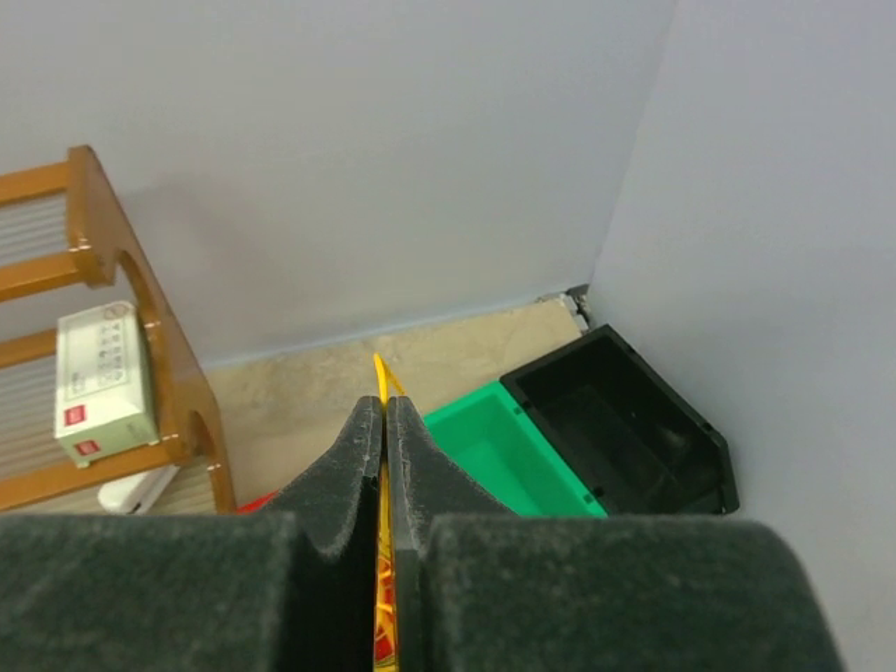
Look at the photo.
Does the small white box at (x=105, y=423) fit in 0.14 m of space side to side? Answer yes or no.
yes
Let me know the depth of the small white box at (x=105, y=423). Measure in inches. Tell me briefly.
The range from the camera to the small white box at (x=105, y=423) is 14.8 in.
